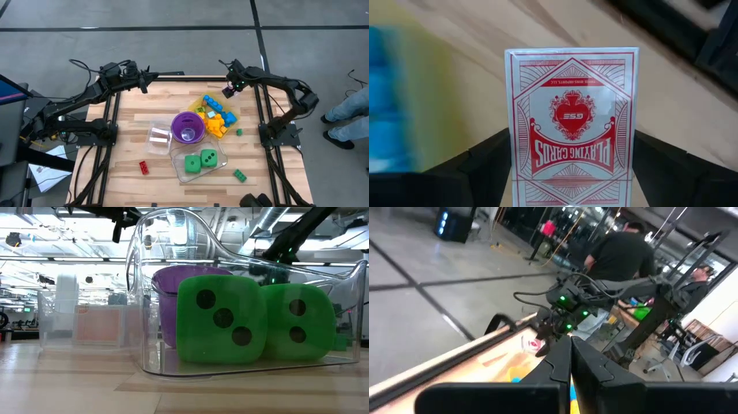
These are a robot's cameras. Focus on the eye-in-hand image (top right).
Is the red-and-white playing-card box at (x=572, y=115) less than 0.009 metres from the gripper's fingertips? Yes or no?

no

